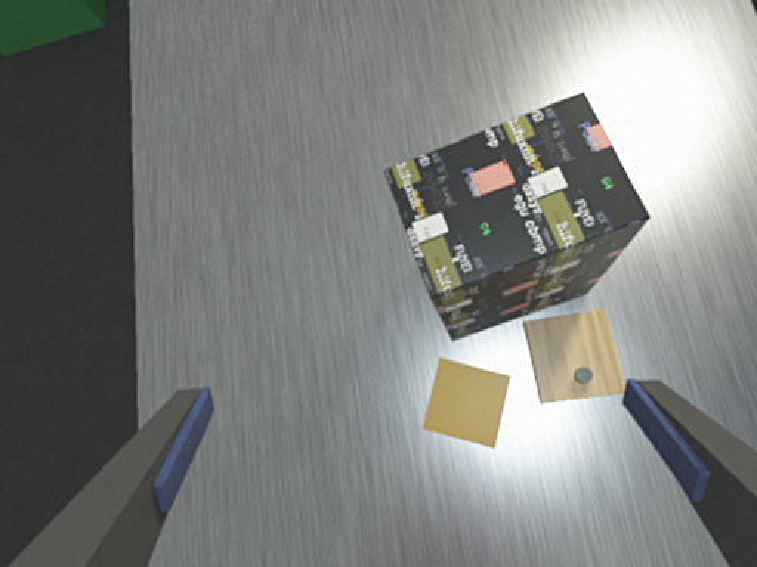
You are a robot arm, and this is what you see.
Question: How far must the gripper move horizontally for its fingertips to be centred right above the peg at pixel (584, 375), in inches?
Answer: 4

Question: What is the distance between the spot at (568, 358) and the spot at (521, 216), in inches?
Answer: 7

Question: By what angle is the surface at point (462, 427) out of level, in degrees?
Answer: 0

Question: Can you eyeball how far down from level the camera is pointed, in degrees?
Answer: 72

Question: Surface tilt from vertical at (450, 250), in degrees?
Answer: 90

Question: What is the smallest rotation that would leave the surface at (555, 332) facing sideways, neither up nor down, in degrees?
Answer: 90

